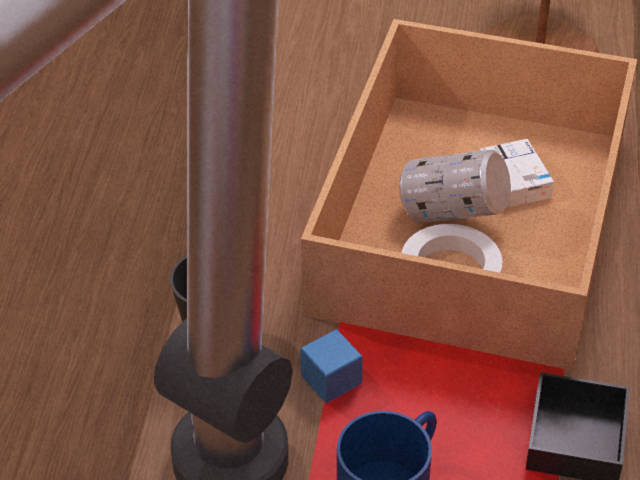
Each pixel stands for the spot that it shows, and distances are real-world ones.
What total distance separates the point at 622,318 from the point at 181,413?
49.5 cm

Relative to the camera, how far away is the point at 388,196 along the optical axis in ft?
5.60

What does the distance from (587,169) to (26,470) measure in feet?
3.42

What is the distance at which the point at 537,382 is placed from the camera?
1.50 meters

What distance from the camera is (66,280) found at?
2539 millimetres

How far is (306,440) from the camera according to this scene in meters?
1.45

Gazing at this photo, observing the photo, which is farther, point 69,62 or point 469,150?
point 69,62

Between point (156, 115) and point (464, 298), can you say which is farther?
point (156, 115)

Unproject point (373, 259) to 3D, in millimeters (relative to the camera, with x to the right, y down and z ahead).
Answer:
(56, 20, 1481)

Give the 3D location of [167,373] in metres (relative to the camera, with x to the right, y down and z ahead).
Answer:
(-0.141, 0.124, 1.319)

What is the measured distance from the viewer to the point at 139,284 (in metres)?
2.53

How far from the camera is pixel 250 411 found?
1307mm

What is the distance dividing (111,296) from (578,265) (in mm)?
1110

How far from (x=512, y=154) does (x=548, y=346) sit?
1.008 feet

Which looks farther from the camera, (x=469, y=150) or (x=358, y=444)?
(x=469, y=150)

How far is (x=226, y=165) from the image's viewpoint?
114.1 centimetres

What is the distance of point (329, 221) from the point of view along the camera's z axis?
157.7 centimetres
